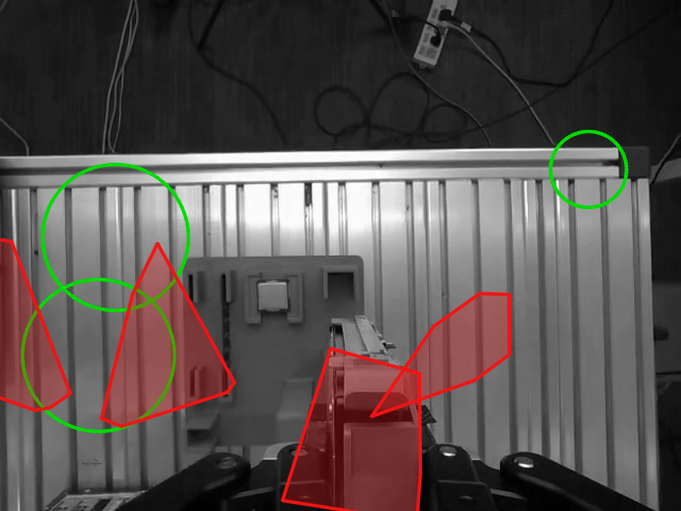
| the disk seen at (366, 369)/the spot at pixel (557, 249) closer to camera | The disk seen at (366, 369). |
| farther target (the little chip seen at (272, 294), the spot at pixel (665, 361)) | The spot at pixel (665, 361). |
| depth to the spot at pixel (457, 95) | 135.3 cm. |
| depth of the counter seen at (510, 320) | 50.4 cm. |
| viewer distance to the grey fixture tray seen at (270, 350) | 48.4 cm. |
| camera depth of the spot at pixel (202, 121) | 131.9 cm. |
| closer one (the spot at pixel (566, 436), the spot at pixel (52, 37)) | The spot at pixel (566, 436). |
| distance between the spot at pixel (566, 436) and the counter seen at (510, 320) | 15.7 cm. |
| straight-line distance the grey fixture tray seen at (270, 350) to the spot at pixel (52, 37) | 142.8 cm. |
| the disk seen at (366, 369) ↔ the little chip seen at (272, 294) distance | 35.0 cm. |
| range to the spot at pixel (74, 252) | 48.4 cm. |
